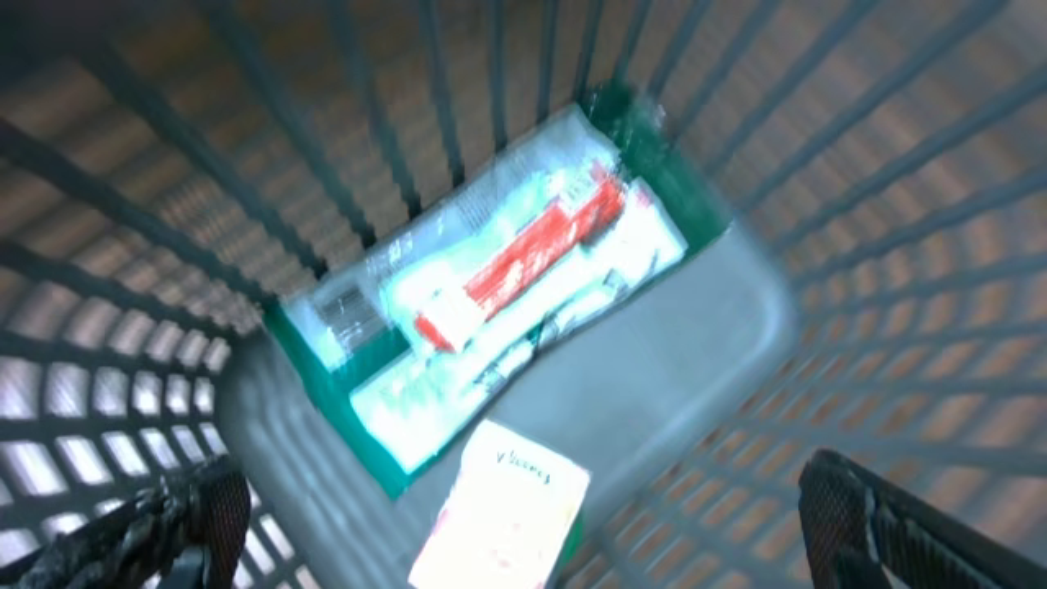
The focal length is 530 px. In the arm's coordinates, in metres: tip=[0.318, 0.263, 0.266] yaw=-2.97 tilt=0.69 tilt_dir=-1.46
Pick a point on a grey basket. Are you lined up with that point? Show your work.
Grey basket: at (234, 136)
Going straight down, the gripper lands at: (501, 440)
Offset right in the image ≈ -0.108 m
Offset up in the image ≈ 0.118 m
Image right, in the arm's axes = (cos(yaw), sin(yaw)) = (cos(-2.97), sin(-2.97)) = (-0.985, -0.171)
Image up, in the arm's axes = (-sin(yaw), cos(yaw)) = (0.171, -0.985)
Move = offset right · image right + offset up · image up = -0.108 · (-0.985, -0.171) + 0.118 · (0.171, -0.985) = (0.127, -0.098) m
Goal = tip + move = (0.318, 0.263) + (0.127, -0.098) = (0.445, 0.165) m
Distance to move = √(0.127² + (-0.098)²) = 0.160 m
Lined up (within 0.02 m)? 0.160 ≥ 0.02, so no
